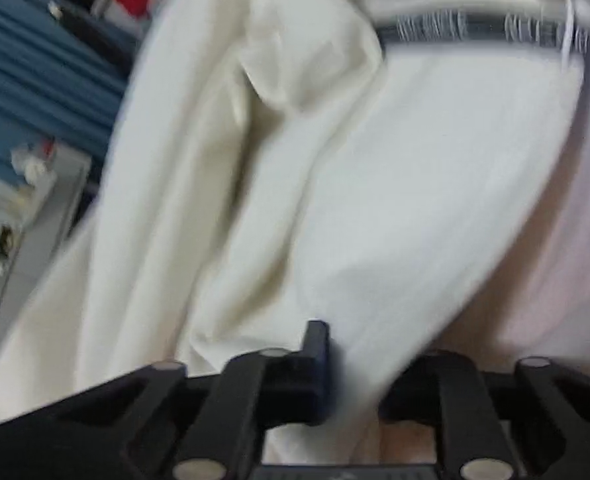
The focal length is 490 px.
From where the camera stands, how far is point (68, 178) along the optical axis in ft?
5.468

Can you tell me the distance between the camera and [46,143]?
1.797m

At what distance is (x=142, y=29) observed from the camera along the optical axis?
144.6 centimetres

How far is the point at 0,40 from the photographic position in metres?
1.418

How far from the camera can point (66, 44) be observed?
1.457 m

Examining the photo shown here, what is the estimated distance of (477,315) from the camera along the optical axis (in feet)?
0.414

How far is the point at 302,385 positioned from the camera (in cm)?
9.4

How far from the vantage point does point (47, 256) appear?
4.857 feet

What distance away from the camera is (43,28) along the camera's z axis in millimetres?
1400
